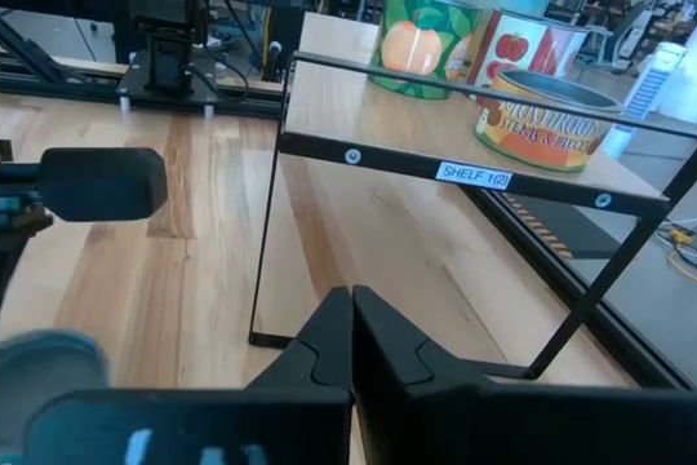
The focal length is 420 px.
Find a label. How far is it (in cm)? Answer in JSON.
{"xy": [453, 173], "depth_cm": 20.2}
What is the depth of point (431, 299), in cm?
34.3
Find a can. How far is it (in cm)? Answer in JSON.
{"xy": [549, 137], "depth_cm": 21.2}
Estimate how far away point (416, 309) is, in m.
0.331
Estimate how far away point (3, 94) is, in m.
0.518
